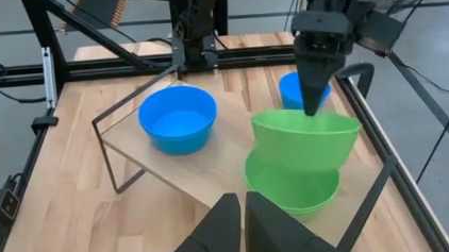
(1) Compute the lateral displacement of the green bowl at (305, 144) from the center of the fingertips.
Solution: right: 0.096 m
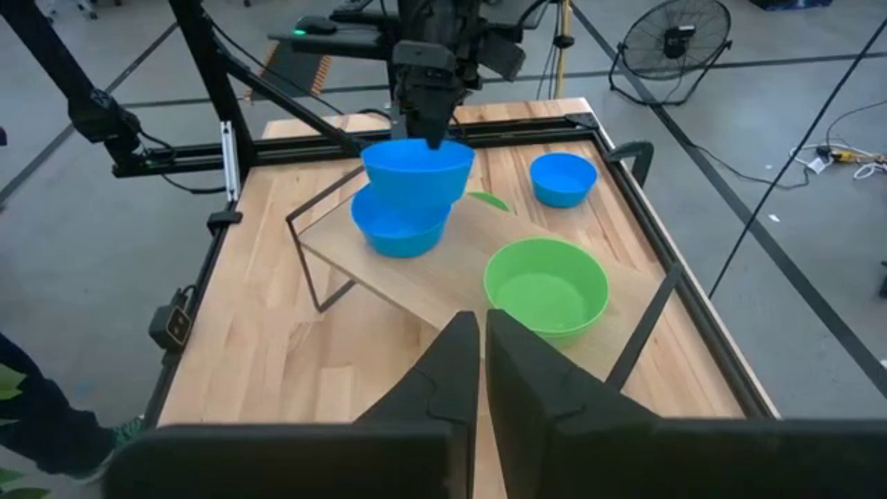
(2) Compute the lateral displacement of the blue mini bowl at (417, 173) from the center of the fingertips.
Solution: left: 0.033 m
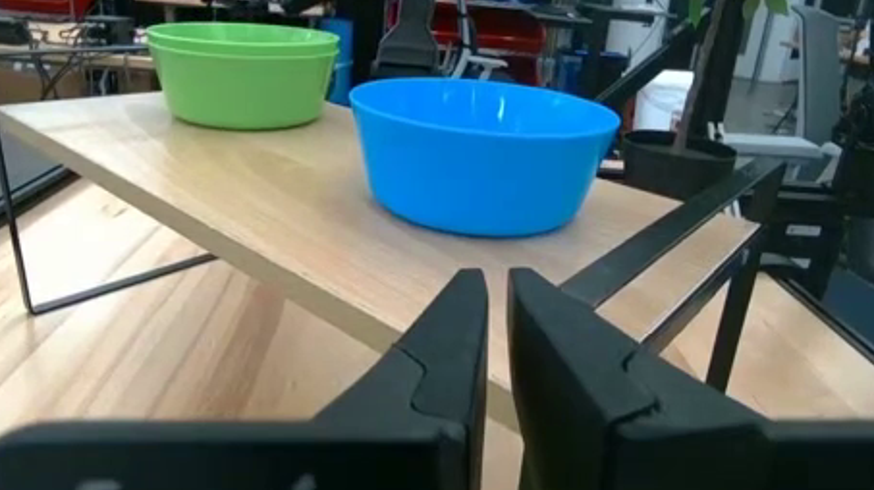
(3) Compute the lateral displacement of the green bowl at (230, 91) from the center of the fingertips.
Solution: left: 0.135 m
